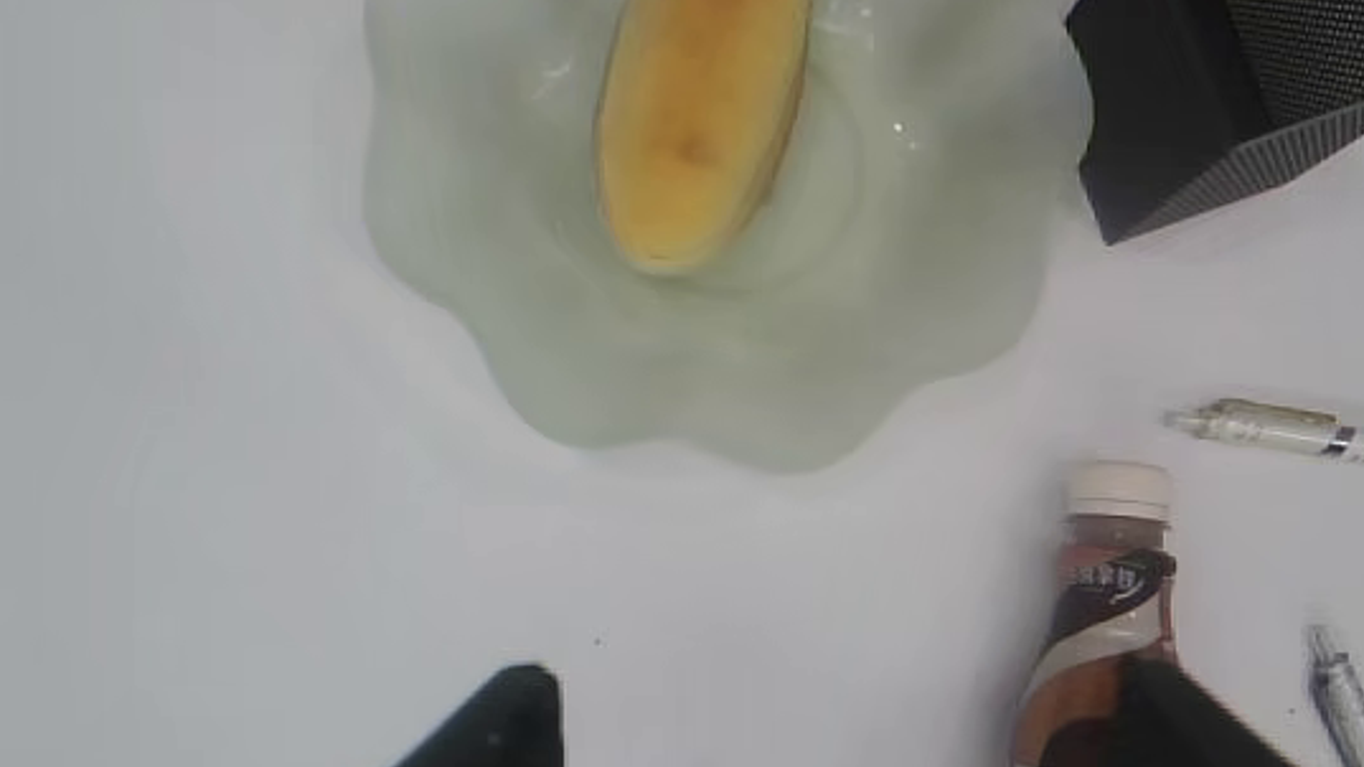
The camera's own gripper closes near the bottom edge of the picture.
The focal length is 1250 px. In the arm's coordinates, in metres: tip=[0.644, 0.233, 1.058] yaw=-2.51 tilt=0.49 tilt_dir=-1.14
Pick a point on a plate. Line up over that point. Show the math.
Plate: at (882, 275)
Where the gripper would land: (726, 617)
Gap right in the picture ~ 0.050 m
Gap up in the picture ~ 0.114 m
Picture right, in the arm's axes = (cos(yaw), sin(yaw)) = (cos(-2.51), sin(-2.51)) = (-0.807, -0.590)
Picture up, in the arm's axes = (-sin(yaw), cos(yaw)) = (0.590, -0.807)
Move = gap right * picture right + gap up * picture up = 0.050 * (-0.807, -0.590) + 0.114 * (0.590, -0.807) = (0.027, -0.121) m
New position = tip + move = (0.644, 0.233) + (0.027, -0.121) = (0.671, 0.112) m
Length of the move = sqrt(0.027**2 + (-0.121)**2) = 0.124 m
Lined up to begin with (within 0.02 m)? 0.124 >= 0.02, so no
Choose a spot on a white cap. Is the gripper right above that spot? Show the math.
White cap: at (1108, 488)
Where the gripper would land: (726, 617)
Gap right in the picture ~ 0.115 m
Gap up in the picture ~ 0.042 m
Picture right, in the arm's axes = (cos(yaw), sin(yaw)) = (cos(-2.51), sin(-2.51)) = (-0.807, -0.590)
Picture up, in the arm's axes = (-sin(yaw), cos(yaw)) = (0.590, -0.807)
Move = gap right * picture right + gap up * picture up = 0.115 * (-0.807, -0.590) + 0.042 * (0.590, -0.807) = (-0.068, -0.102) m
New position = tip + move = (0.644, 0.233) + (-0.068, -0.102) = (0.576, 0.131) m
Length of the move = sqrt((-0.068)**2 + (-0.102)**2) = 0.123 m
Lined up (within 0.02 m)? 0.123 >= 0.02, so no
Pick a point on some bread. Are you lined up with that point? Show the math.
Bread: at (702, 77)
Where the gripper would land: (726, 617)
Gap right in the picture ~ -0.013 m
Gap up in the picture ~ 0.157 m
Picture right, in the arm's axes = (cos(yaw), sin(yaw)) = (cos(-2.51), sin(-2.51)) = (-0.807, -0.590)
Picture up, in the arm's axes = (-sin(yaw), cos(yaw)) = (0.590, -0.807)
Move = gap right * picture right + gap up * picture up = -0.013 * (-0.807, -0.590) + 0.157 * (0.590, -0.807) = (0.103, -0.119) m
New position = tip + move = (0.644, 0.233) + (0.103, -0.119) = (0.747, 0.114) m
Length of the move = sqrt(0.103**2 + (-0.119)**2) = 0.157 m
Lined up (within 0.02 m)? 0.157 >= 0.02, so no
